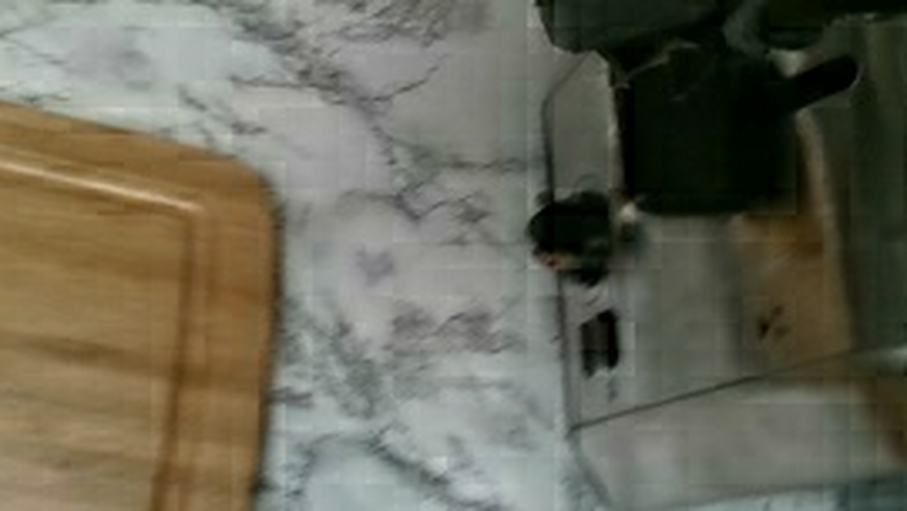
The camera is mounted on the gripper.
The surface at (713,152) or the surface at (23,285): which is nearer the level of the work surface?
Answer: The surface at (23,285)
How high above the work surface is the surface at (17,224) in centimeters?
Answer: Approximately 1.8cm
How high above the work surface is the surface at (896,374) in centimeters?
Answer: Approximately 16.3cm
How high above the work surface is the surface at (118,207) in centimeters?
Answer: Approximately 1.8cm
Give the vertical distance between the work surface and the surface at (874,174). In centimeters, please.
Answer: Approximately 16.7cm
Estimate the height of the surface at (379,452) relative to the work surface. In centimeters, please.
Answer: Approximately 0.0cm
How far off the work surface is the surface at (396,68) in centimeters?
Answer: Approximately 0.0cm
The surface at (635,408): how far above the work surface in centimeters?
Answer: Approximately 7.5cm
